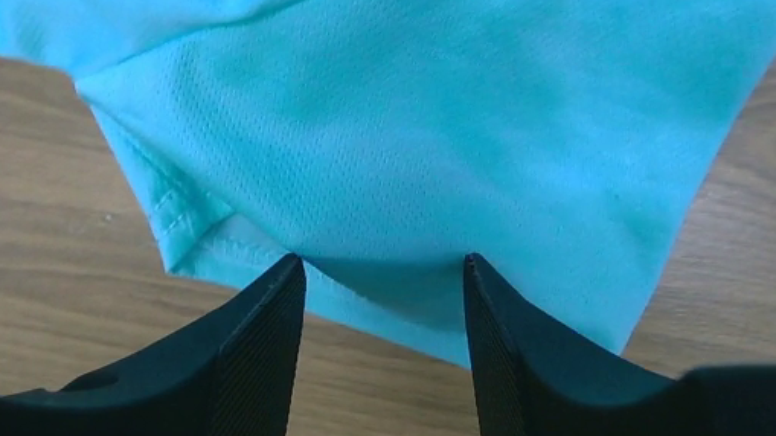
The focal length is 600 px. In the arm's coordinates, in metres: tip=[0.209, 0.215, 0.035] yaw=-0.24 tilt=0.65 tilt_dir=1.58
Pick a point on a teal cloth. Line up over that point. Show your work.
Teal cloth: pixel (381, 51)
Going straight down, the gripper lands at: (387, 259)
Gap right in the picture ≈ 0.001 m
Gap up in the picture ≈ 0.053 m
Picture right, in the arm's axes = (cos(yaw), sin(yaw)) = (cos(-0.24), sin(-0.24)) = (0.971, -0.238)
Picture up, in the arm's axes = (-sin(yaw), cos(yaw)) = (0.238, 0.971)
Move = gap right × picture right + gap up × picture up = 0.001 × (0.971, -0.238) + 0.053 × (0.238, 0.971) = (0.014, 0.051) m
Goal = tip + move = (0.209, 0.215) + (0.014, 0.051) = (0.223, 0.266) m
Distance to move = √(0.014² + 0.051²) = 0.053 m
Lined up to begin with (within 0.02 m)? 0.053 ≥ 0.02, so no
